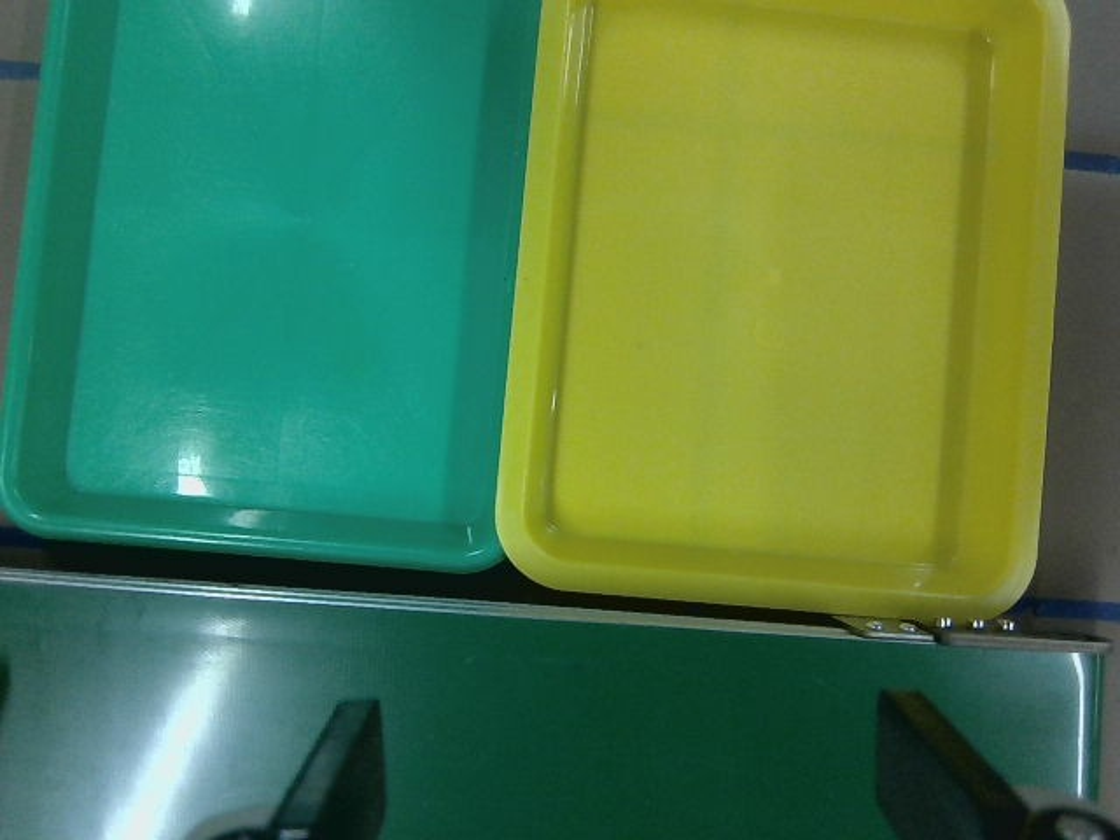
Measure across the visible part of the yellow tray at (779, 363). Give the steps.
True size ≈ 25.9 cm
Opposite edges: (518, 278), (1052, 313)
Apparent size = √((1052 - 518)² + (313 - 278)²) = 535 px
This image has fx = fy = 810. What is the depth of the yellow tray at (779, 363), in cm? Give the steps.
Depth = focal length × true size / apparent size = 810 × 25.9 / 535 = 39.2 cm
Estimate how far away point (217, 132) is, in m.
0.41
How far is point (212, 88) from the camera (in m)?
0.41
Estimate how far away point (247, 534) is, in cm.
38.8
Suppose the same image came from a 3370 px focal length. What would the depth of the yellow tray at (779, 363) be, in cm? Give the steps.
Depth = focal length × true size / apparent size = 3370 × 25.9 / 535 = 163.1 cm
